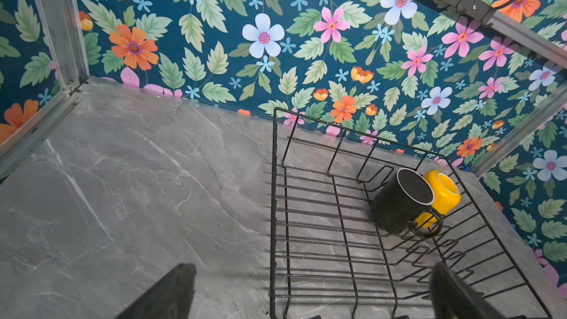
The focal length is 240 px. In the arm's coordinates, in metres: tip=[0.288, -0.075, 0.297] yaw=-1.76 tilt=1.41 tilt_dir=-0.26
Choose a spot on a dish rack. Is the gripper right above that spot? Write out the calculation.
Dish rack: at (349, 273)
Spot straight below the gripper: below the image
Gap right in the image ≈ 0.183 m
Gap up in the image ≈ 0.158 m
Image right, in the arm's axes = (cos(yaw), sin(yaw)) = (cos(-1.76), sin(-1.76)) = (-0.188, -0.982)
Image up, in the arm's axes = (-sin(yaw), cos(yaw)) = (0.982, -0.188)
Move = gap right × image right + gap up × image up = 0.183 × (-0.188, -0.982) + 0.158 × (0.982, -0.188) = (0.121, -0.209) m
Target = tip + move = (0.288, -0.075) + (0.121, -0.209) = (0.409, -0.284) m
Distance to move = √(0.121² + (-0.209)²) = 0.241 m
Lined up (within 0.02 m)? 0.241 ≥ 0.02, so no
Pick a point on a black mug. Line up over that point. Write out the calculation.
Black mug: at (404, 199)
Spot straight below the gripper: below the image
Gap right in the image ≈ 0.246 m
Gap up in the image ≈ 0.237 m
Image right, in the arm's axes = (cos(yaw), sin(yaw)) = (cos(-1.76), sin(-1.76)) = (-0.188, -0.982)
Image up, in the arm's axes = (-sin(yaw), cos(yaw)) = (0.982, -0.188)
Move = gap right × image right + gap up × image up = 0.246 × (-0.188, -0.982) + 0.237 × (0.982, -0.188) = (0.186, -0.286) m
Target = tip + move = (0.288, -0.075) + (0.186, -0.286) = (0.474, -0.361) m
Distance to move = √(0.186² + (-0.286)²) = 0.341 m
Lined up before moving (within 0.02 m)? 0.341 ≥ 0.02, so no
